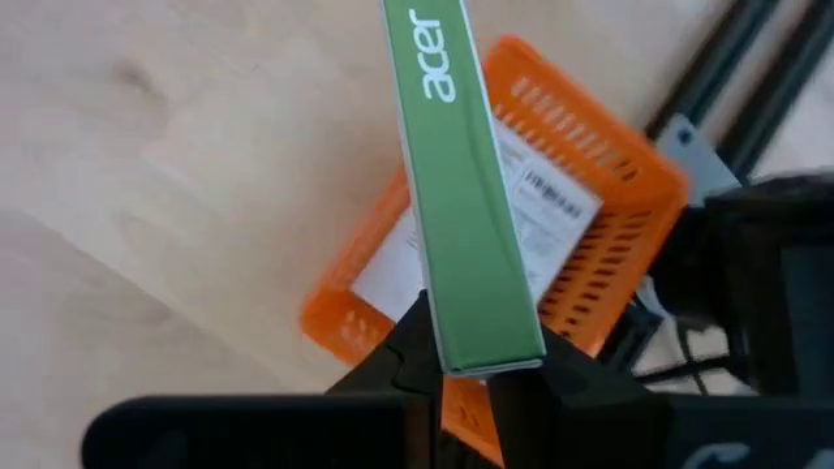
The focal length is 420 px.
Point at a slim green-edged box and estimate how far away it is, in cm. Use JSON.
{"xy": [488, 330], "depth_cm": 6.6}
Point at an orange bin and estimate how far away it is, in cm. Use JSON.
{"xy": [545, 108], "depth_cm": 20.4}
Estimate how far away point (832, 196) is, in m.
0.135
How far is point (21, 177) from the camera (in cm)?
17.7
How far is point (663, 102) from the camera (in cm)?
30.4
